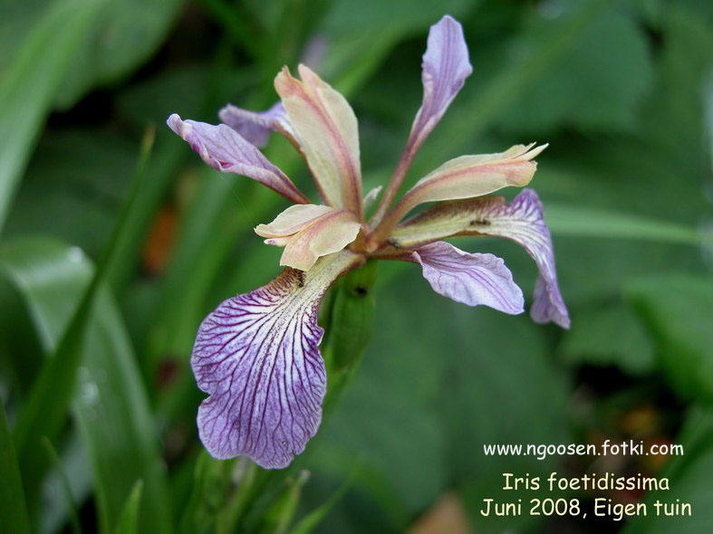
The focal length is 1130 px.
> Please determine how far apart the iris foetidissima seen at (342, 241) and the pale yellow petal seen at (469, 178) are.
2.7 cm
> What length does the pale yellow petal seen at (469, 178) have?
2.9 cm
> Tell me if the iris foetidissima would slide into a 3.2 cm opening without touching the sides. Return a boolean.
false
